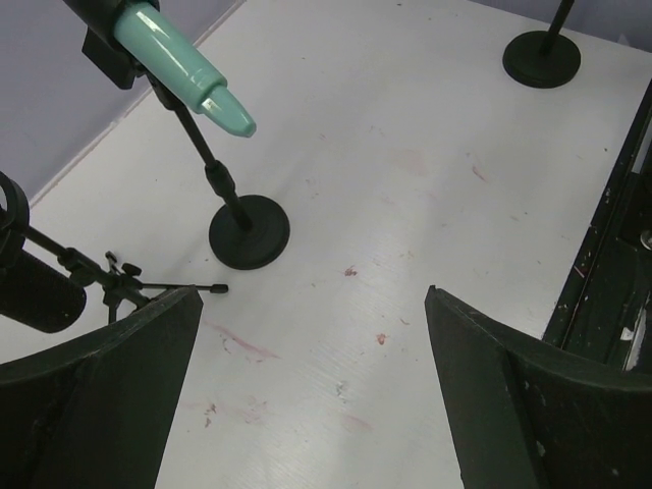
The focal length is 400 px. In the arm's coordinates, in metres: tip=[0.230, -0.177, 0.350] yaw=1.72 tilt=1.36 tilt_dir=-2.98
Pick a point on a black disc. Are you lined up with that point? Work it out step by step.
Black disc: at (240, 250)
Going straight down, the gripper lands at: (352, 406)
Gap right in the picture: about -0.139 m
Gap up in the picture: about 0.192 m
Picture right, in the arm's axes = (cos(yaw), sin(yaw)) = (cos(1.72), sin(1.72)) = (-0.149, 0.989)
Picture up, in the arm's axes = (-sin(yaw), cos(yaw)) = (-0.989, -0.149)
Move = gap right * picture right + gap up * picture up = -0.139 * (-0.149, 0.989) + 0.192 * (-0.989, -0.149) = (-0.169, -0.166) m
Target = tip + move = (0.230, -0.177) + (-0.169, -0.166) = (0.061, -0.343) m
Length of the move = sqrt((-0.169)^2 + (-0.166)^2) = 0.237 m
Lined up (within 0.02 m)? 0.237 >= 0.02, so no
